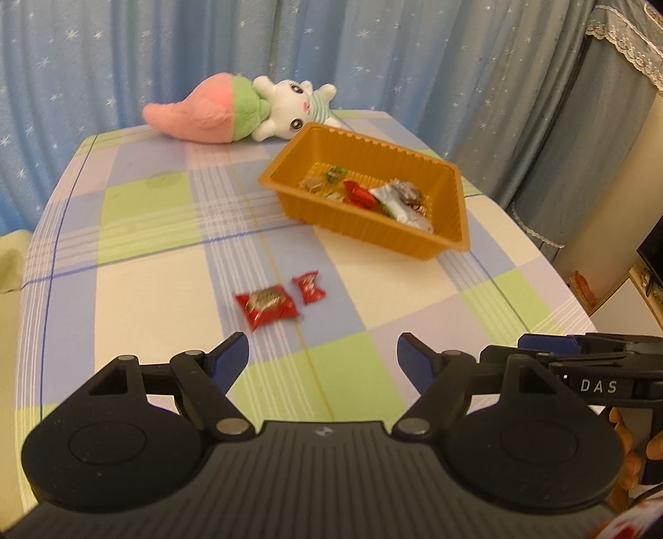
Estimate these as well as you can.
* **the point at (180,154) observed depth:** 20 inches
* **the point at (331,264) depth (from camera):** 15 inches
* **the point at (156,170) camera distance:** 18 inches
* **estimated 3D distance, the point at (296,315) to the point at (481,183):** 53 inches
